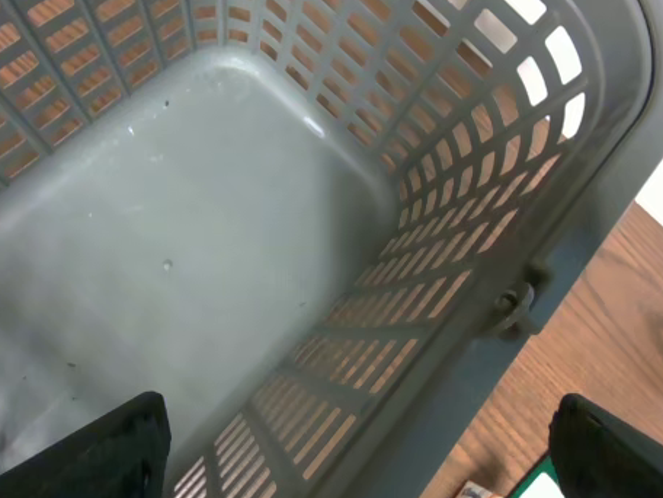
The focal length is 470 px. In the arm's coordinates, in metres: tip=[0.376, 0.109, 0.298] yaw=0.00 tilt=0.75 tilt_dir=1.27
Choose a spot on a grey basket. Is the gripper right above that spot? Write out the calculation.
Grey basket: at (371, 163)
Where the gripper would land: (258, 387)
Gap right in the picture ≈ 0.087 m
Gap up in the picture ≈ 0.189 m
Picture right, in the arm's axes = (cos(yaw), sin(yaw)) = (cos(0.00), sin(0.00)) = (1.000, 0.000)
Picture up, in the arm's axes = (-sin(yaw), cos(yaw)) = (0.000, 1.000)
Move = gap right · picture right + gap up · picture up = 0.087 · (1.000, 0.000) + 0.189 · (0.000, 1.000) = (0.087, 0.189) m
Target = tip + move = (0.376, 0.109) + (0.087, 0.189) = (0.463, 0.298) m
Distance to move = √(0.087² + 0.189²) = 0.208 m
Lined up (within 0.02 m)? 0.208 ≥ 0.02, so no
